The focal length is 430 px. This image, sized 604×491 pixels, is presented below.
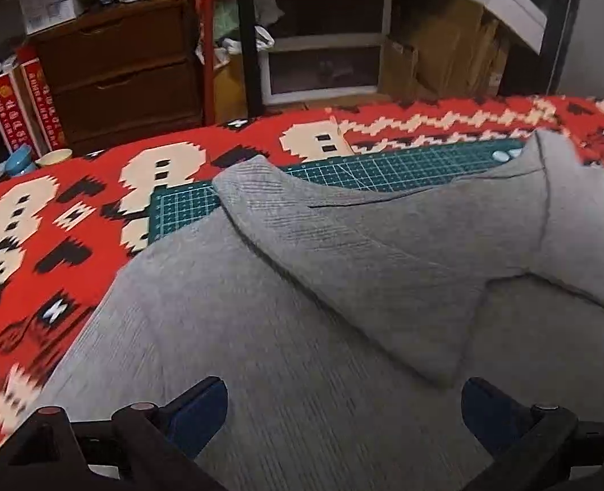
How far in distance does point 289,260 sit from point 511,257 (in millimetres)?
124

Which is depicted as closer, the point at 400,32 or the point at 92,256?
the point at 92,256

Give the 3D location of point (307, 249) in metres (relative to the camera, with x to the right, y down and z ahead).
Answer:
(0.003, 0.002, 0.225)

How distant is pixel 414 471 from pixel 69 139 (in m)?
1.459

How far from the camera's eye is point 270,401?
17.3cm

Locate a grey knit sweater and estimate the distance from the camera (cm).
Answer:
(289, 343), 19.3 cm

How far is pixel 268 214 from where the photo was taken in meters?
0.246

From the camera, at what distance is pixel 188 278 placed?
0.223 m

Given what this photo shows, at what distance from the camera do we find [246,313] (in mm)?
206

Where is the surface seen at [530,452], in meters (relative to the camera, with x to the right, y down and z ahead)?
(0.044, 0.040, 0.068)

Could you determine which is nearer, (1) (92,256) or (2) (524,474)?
(2) (524,474)

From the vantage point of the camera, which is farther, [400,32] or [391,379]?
[400,32]

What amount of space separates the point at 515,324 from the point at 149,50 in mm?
1222

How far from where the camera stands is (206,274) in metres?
0.224

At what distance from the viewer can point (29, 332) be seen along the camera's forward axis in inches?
8.25

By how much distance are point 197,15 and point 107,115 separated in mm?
421

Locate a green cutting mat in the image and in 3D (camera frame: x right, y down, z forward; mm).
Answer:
(393,171), at (64, -54, 297)

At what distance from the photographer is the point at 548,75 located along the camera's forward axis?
114.9 centimetres

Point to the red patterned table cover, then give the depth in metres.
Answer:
(32, 252), 0.259 metres

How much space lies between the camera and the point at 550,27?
1.049m
